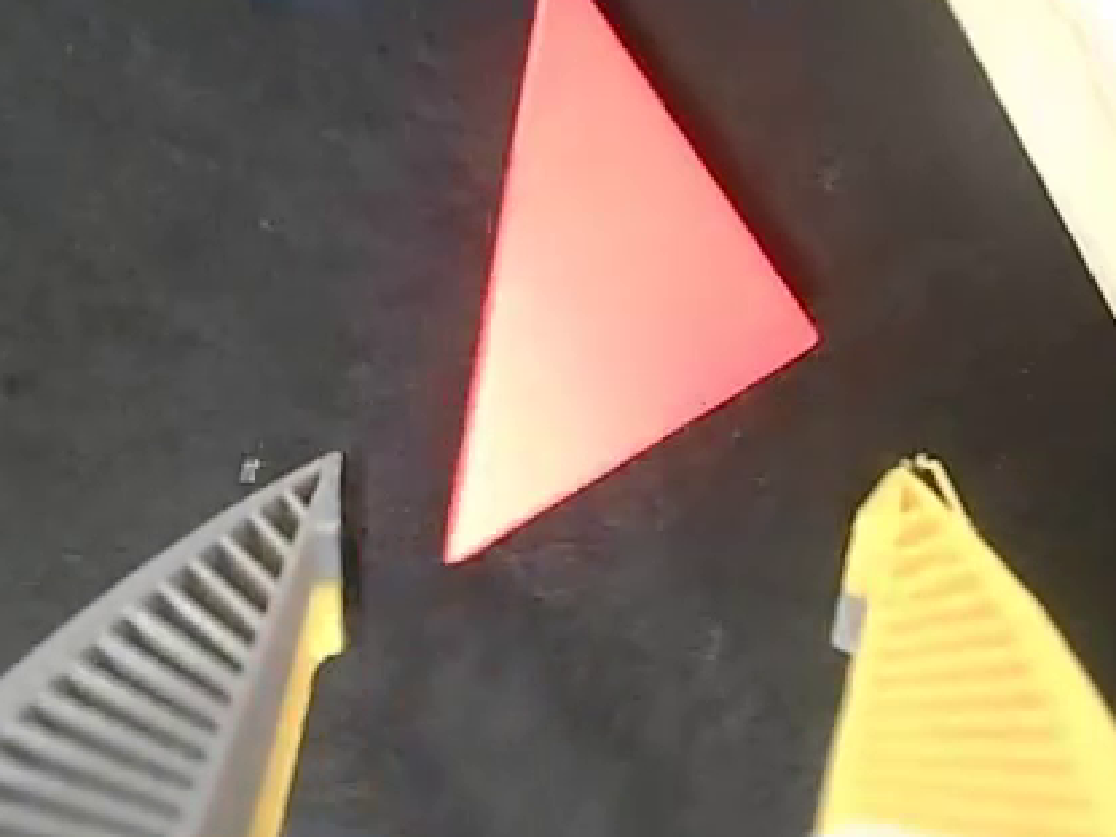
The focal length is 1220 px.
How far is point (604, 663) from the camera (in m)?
0.20
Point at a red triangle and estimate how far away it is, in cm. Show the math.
Position in the image: (637, 307)
Endpoints: (496, 256), (800, 307)
Size in the image = sqrt((800 - 496)^2 + (307 - 256)^2) = 308 px
Real size ≈ 4.4 cm
Distance from the camera = focal length * real size / size in the image = 1220 * 4.4 / 308 = 17.4 cm
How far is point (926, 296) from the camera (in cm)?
17.3
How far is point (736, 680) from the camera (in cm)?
20.0
